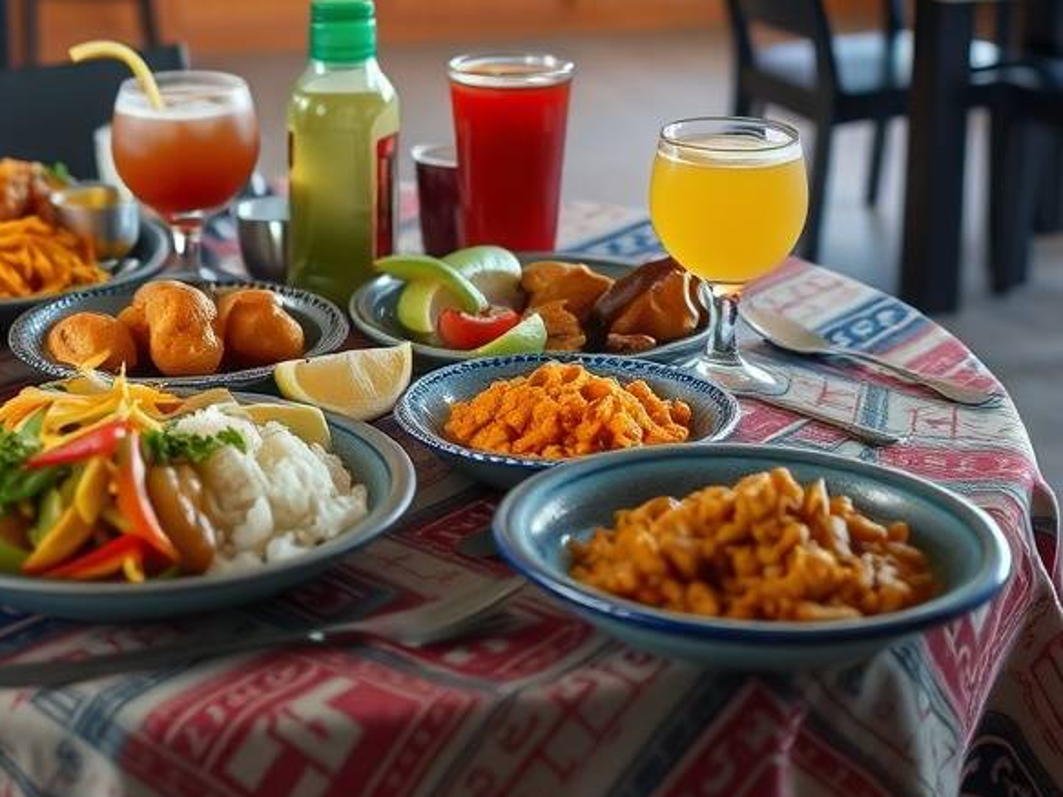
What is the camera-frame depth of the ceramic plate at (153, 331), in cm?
153.6
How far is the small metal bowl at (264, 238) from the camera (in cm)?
173.3
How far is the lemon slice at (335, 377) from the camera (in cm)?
139.8
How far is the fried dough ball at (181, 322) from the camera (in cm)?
144.7
